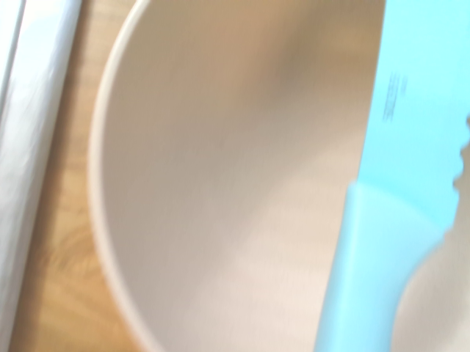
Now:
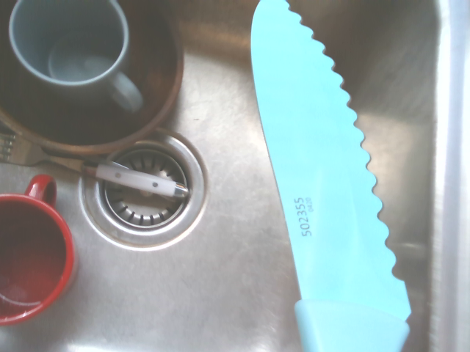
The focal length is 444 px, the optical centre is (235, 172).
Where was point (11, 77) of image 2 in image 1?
out of view
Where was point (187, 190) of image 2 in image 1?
out of view
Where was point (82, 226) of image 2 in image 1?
out of view
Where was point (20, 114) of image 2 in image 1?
out of view
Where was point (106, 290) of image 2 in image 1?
out of view
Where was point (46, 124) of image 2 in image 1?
out of view
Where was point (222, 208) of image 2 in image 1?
out of view
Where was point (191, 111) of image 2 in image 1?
out of view
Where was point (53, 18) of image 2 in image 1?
out of view
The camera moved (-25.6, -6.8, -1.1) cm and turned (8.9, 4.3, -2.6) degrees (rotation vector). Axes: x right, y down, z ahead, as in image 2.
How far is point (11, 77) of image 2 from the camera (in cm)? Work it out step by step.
Same point in image 1: out of view, so can't triangulate
Depth ~ 39.3 cm
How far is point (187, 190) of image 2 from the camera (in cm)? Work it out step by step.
Same point in image 1: out of view, so can't triangulate
Depth ~ 43.1 cm
